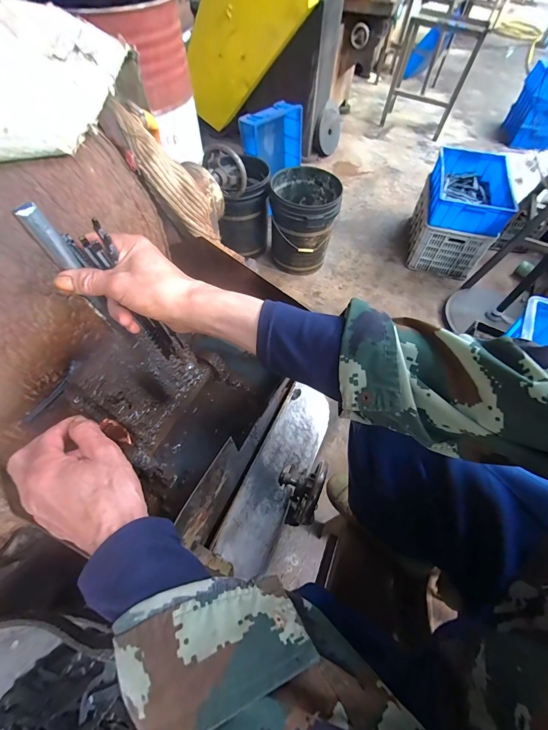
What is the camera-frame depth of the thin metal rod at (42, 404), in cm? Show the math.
Edges: (67, 380), (24, 423)
True size across the line of sight: about 8.1 cm
Size in pixels = sqrt((67 - 24)^2 + (423 - 380)^2) = 61 px
Focal length: about 310 px
Depth = focal length * true size / size in pixels = 310 * 8.1 / 61 = 41.2 cm
